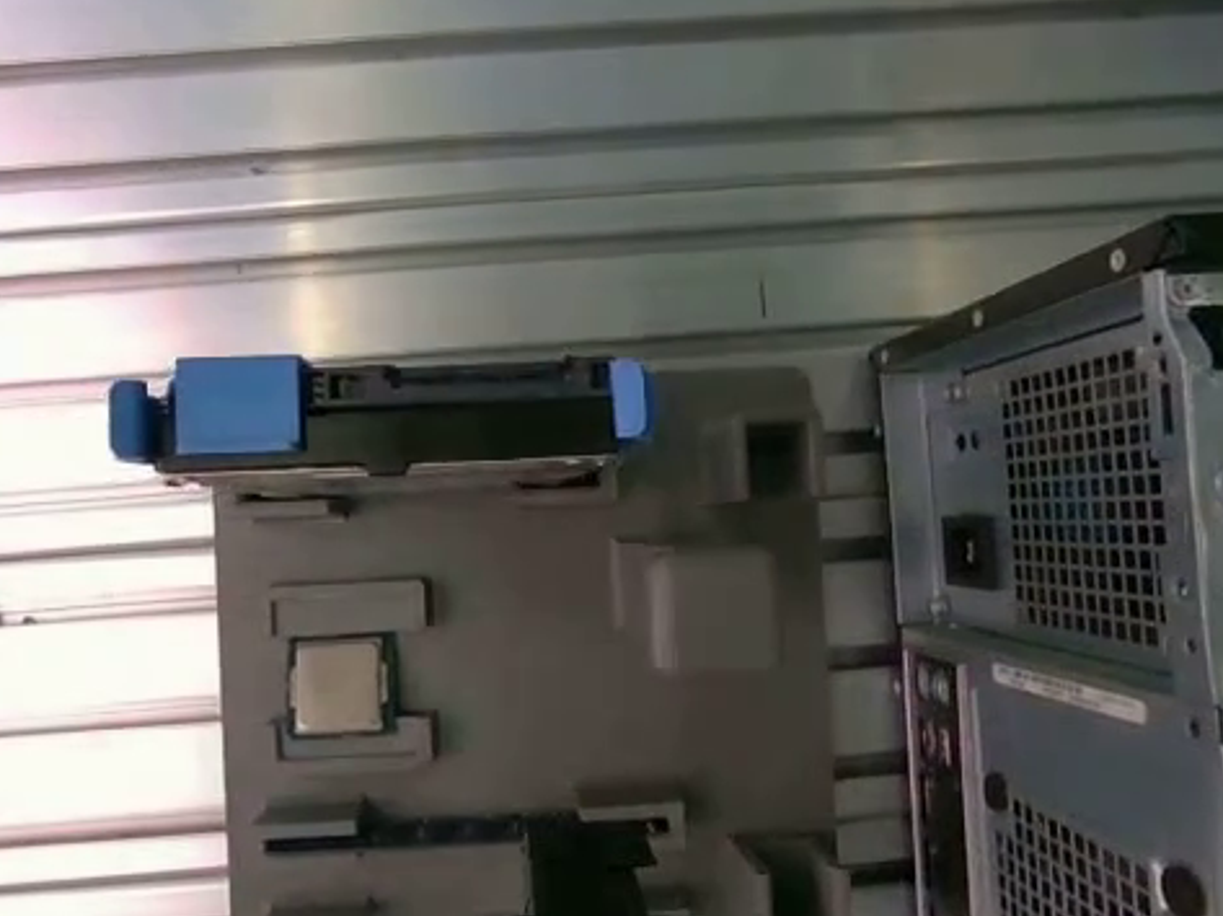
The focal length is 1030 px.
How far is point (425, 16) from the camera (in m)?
0.383
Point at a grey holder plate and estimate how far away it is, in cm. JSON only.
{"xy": [533, 679], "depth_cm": 36.5}
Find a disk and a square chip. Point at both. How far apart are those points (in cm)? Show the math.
Disk: at (378, 423), depth ≈ 22.2 cm
Square chip: at (342, 684), depth ≈ 35.5 cm
Gap across the image ≈ 8.9 cm
Depth gap = 35.5 - 22.2 = 13.3 cm
Distance = √(gap across the image² + depth gap²) = √(8.9² + 13.3²) = 16.0 cm
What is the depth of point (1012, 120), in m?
0.387
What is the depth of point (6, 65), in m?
0.381
